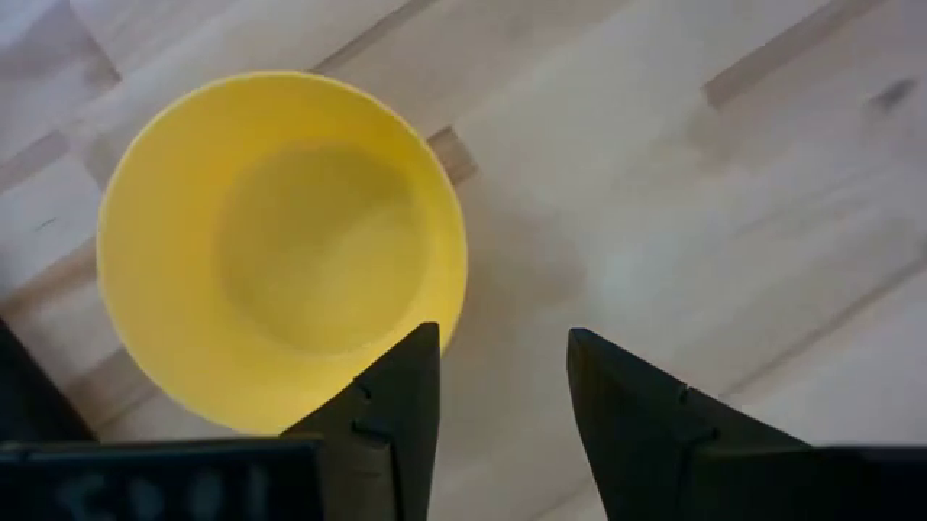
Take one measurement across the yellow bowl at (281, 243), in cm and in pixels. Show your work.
True size ≈ 12.9 cm
Edges: (115, 323), (435, 160)
Size in pixels = √((435 - 115)² + (323 - 160)²) = 359 px
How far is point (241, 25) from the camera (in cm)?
19.6
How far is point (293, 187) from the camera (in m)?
0.202
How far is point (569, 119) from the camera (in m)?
0.200
